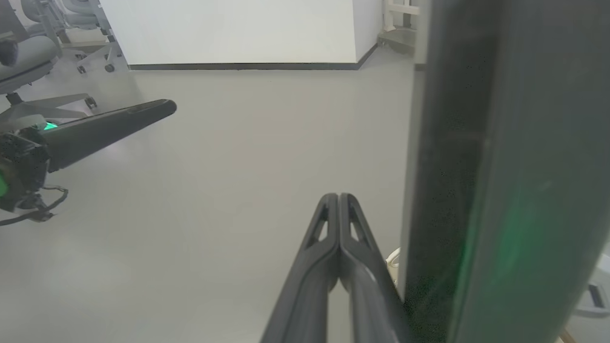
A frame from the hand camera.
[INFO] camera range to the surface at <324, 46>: 1.63 meters.
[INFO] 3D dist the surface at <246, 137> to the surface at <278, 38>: 0.80 meters.
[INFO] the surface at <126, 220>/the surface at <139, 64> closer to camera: The surface at <126, 220>.
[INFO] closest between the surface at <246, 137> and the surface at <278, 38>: The surface at <246, 137>.
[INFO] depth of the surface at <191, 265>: 0.70 meters.
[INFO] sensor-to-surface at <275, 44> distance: 1.69 meters.
